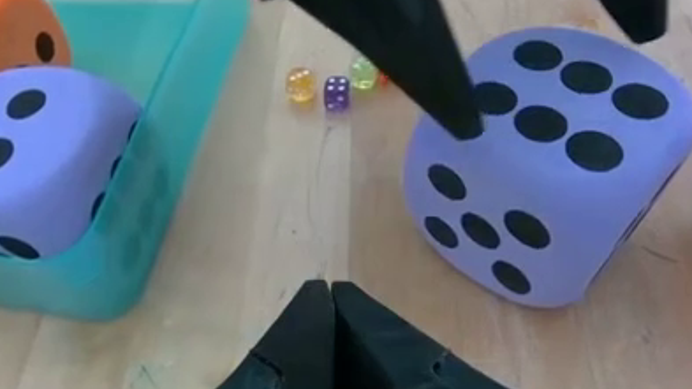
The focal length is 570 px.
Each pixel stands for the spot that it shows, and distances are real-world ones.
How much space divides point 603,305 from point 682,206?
0.066m

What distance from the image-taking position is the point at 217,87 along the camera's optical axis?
32.7 centimetres

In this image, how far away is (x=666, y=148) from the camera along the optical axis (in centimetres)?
19.4

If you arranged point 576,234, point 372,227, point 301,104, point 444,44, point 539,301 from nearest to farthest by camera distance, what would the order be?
point 444,44 → point 576,234 → point 539,301 → point 372,227 → point 301,104

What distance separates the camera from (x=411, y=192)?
9.24 inches

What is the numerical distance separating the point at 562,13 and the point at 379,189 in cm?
17.1

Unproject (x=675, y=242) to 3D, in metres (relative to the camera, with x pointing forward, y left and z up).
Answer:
(0.263, -0.140, -0.021)

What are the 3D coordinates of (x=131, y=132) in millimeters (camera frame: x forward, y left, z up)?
(228, 90, 26)

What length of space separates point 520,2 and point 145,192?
0.849 feet

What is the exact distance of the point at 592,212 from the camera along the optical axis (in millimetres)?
186

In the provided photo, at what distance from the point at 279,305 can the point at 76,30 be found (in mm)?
261

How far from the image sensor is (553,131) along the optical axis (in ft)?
0.647

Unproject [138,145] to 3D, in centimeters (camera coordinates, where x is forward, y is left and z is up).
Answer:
(23.1, 8.7, 2.1)

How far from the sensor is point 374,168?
294mm

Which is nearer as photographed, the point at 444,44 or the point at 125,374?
the point at 444,44

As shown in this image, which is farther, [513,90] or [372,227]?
[372,227]

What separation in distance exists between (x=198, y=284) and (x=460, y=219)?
0.121m

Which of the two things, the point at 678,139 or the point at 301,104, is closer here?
the point at 678,139

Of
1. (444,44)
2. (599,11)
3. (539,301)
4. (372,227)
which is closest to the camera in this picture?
(444,44)

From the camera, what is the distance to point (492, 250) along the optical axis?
222 millimetres

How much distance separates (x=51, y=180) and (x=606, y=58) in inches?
8.10

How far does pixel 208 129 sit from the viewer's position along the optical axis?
316 mm

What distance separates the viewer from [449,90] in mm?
169
